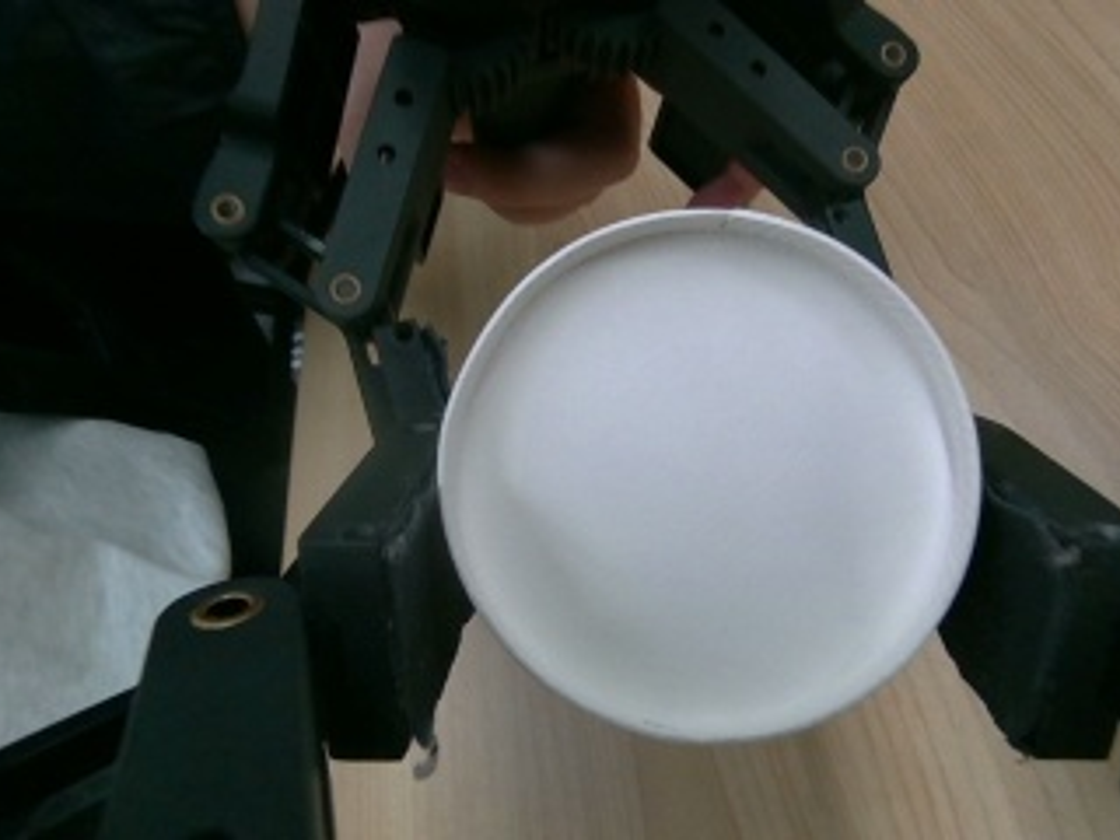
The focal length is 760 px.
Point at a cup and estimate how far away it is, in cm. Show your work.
Position in the image: (708, 460)
Endpoints: (439, 476), (978, 476)
Size in the image = 978 - 439 = 539 px
Physical size ≈ 5.3 cm
Distance from the camera = focal length × physical size / size in the image = 760 × 5.3 / 539 = 7.5 cm
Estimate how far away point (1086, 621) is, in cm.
6.8
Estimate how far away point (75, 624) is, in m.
0.246
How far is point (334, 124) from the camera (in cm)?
13.4
